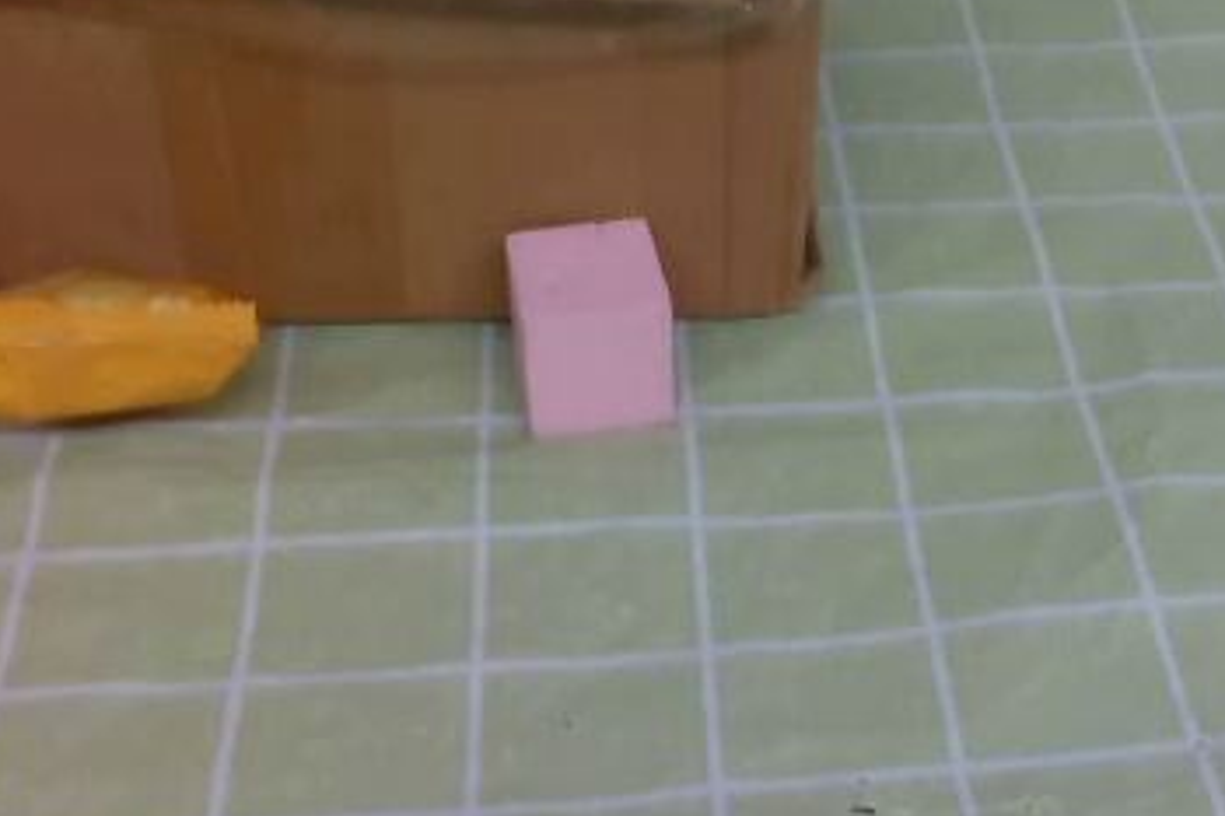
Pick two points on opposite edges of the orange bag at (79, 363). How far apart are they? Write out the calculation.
Real size: about 3.6 cm
Endpoints: (67, 276), (87, 418)
Size in pixels = sqrt((87 - 67)^2 + (418 - 276)^2) = 143 px
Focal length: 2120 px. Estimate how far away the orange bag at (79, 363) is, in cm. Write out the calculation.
Distance from the camera = focal length * real size / size in pixels = 2120 * 3.6 / 143 = 53.4 cm
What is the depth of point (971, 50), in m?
0.683
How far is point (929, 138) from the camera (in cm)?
64.4
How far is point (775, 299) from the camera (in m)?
0.571
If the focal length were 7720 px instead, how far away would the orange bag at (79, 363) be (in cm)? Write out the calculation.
Distance from the camera = focal length * real size / size in pixels = 7720 * 3.6 / 143 = 194.3 cm
